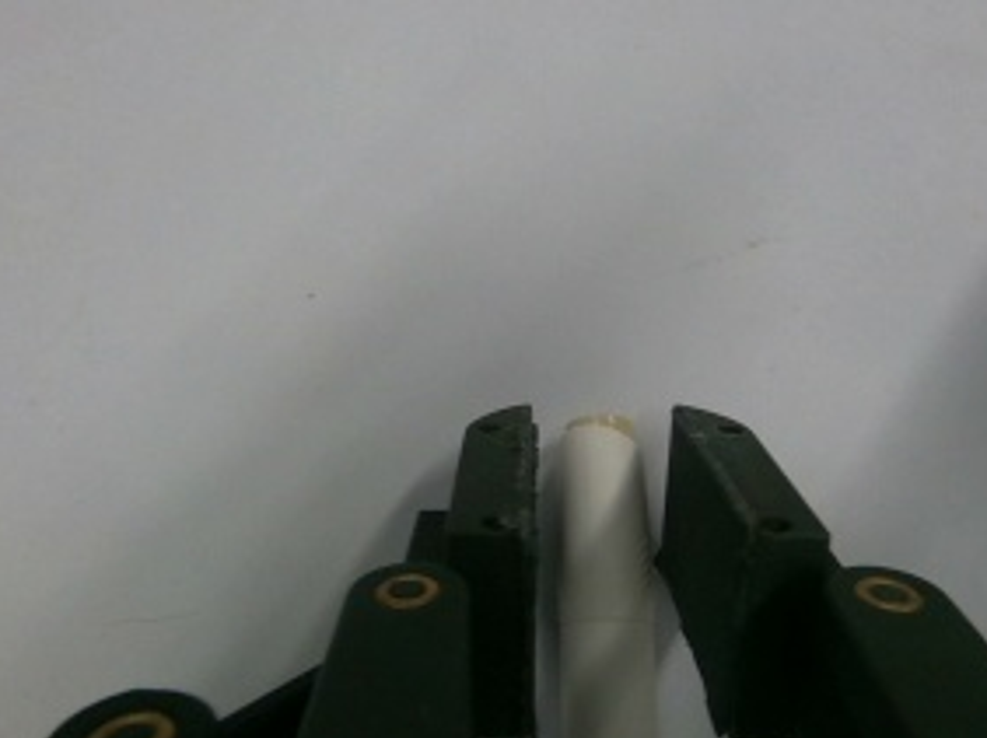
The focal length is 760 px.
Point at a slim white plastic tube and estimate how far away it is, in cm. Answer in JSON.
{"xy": [610, 718], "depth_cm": 8.4}
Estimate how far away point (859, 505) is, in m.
0.116
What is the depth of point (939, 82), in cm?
14.5
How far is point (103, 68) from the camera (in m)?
0.141
